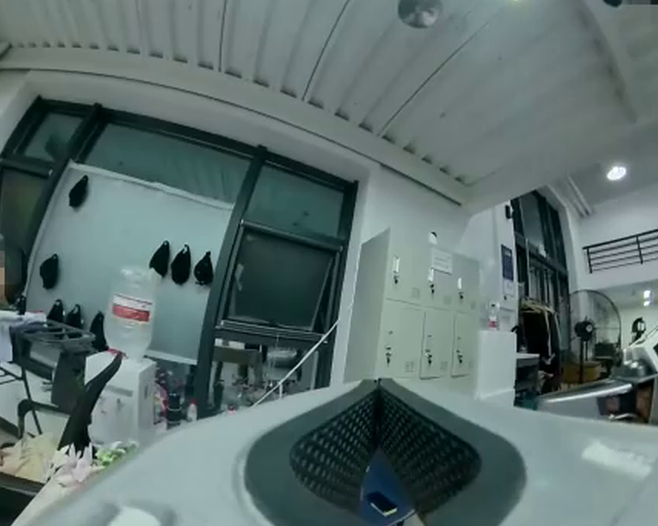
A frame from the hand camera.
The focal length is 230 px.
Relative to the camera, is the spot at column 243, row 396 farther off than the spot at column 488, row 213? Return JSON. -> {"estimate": false}
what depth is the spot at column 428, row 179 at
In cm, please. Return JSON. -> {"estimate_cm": 214}
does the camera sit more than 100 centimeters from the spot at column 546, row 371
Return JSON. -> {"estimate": true}
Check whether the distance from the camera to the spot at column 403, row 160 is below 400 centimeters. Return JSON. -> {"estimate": true}
